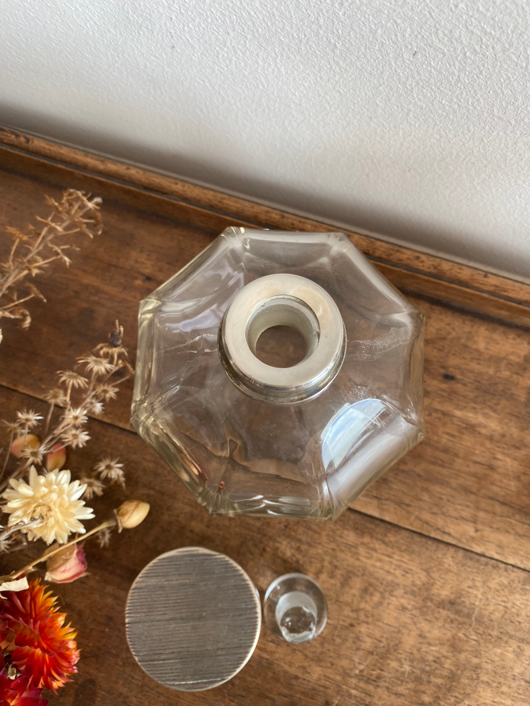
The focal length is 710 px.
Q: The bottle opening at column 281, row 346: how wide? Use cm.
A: 2.1 cm
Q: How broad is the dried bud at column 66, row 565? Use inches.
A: 0.6 in
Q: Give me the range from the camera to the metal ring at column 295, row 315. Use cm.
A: 22.9 cm
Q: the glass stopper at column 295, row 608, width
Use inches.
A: 1.0 in
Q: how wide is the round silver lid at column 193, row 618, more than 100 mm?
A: no
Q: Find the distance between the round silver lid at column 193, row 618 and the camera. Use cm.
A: 27.3 cm
